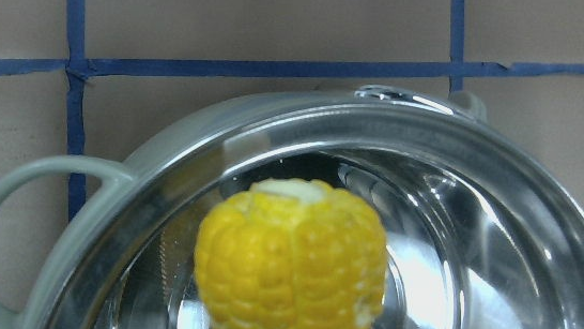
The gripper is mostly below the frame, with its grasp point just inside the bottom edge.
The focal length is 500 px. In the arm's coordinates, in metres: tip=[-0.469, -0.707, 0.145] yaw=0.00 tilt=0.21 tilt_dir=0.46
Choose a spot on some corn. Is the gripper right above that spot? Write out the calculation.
Corn: pixel (290, 254)
Going straight down, the gripper lands at: (283, 322)
Offset right in the image ≈ -0.010 m
Offset up in the image ≈ 0.035 m
Image right, in the arm's axes = (cos(yaw), sin(yaw)) = (cos(0.00), sin(0.00)) = (1.000, 0.000)
Image up, in the arm's axes = (-sin(yaw), cos(yaw)) = (0.000, 1.000)
Move = offset right · image right + offset up · image up = -0.010 · (1.000, 0.000) + 0.035 · (0.000, 1.000) = (-0.010, 0.035) m
New position = tip + move = (-0.469, -0.707) + (-0.010, 0.035) = (-0.479, -0.672) m
Distance to move = √((-0.010)² + 0.035²) = 0.036 m
Lined up (within 0.02 m)? 0.036 ≥ 0.02, so no
